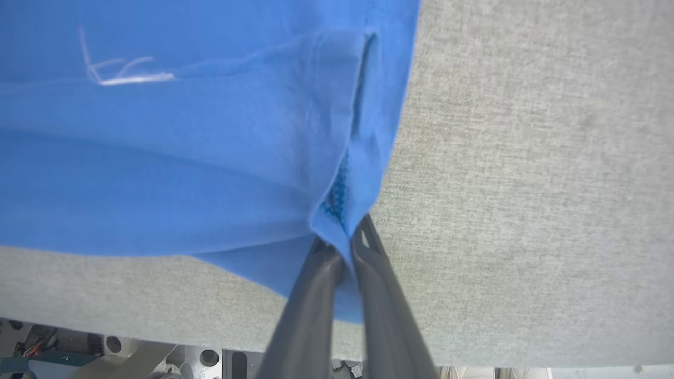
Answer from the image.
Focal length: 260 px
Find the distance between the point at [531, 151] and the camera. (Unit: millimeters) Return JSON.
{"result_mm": 100}
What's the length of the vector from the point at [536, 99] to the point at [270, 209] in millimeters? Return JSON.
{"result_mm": 109}
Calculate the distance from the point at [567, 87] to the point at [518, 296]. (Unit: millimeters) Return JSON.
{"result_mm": 90}
